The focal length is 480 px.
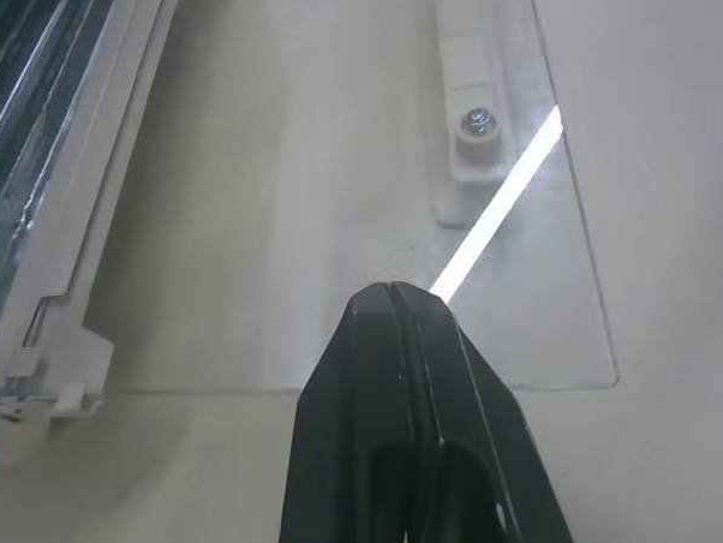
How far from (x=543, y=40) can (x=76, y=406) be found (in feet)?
0.618

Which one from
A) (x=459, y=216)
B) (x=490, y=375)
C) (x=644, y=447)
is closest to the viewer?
(x=490, y=375)

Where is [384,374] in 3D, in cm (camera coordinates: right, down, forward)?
(0.3, 1.4, 6.4)

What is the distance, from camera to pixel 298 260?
15.6 cm

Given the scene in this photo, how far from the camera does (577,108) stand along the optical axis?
0.154 metres

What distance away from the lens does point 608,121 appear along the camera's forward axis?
0.490 feet

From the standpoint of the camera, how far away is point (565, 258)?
0.131 m

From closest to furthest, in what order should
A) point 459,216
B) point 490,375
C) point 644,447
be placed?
1. point 490,375
2. point 644,447
3. point 459,216

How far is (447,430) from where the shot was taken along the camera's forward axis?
0.058 m

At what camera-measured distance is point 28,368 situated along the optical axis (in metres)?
0.105

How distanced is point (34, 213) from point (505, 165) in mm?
134

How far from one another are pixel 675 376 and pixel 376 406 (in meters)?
0.088

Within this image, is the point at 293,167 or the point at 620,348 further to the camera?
the point at 293,167

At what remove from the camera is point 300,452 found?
0.060 m

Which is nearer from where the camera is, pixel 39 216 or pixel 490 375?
pixel 490 375

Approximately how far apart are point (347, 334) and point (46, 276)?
87 millimetres

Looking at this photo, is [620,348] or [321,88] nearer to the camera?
[620,348]

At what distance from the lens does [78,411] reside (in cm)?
11.1

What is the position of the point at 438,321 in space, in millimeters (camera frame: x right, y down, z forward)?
(12, 8, 74)

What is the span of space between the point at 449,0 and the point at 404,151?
0.079 meters

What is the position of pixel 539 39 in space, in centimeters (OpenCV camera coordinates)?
(6.5, -8.5, 17.2)

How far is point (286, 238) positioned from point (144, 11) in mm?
99

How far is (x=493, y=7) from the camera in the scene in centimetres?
18.5
